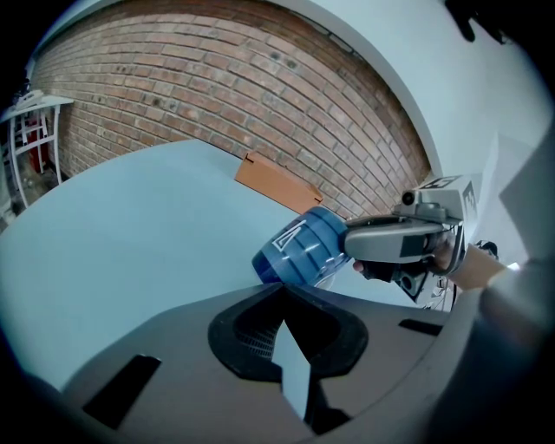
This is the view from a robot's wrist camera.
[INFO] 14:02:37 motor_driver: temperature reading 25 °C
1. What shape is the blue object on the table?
It is roughly cylindrical, like a barrel.
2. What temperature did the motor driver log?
25 °C
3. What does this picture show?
A wide-angle view from a gripper shows a pale tabletop with a blue barrel-like container, a gripper-like device beside it, an orange-brown box and a brick wall behind.
4. Work out how far the blue cup located at (303, 247) is from the camera's viewpoint. Answer in millimetres.
Depth: 101 millimeters.
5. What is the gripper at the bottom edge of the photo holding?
Nothing that can be seen.
6. The point at (293, 206) closer than 600 millimeters to the lens? Answer yes or no.
yes
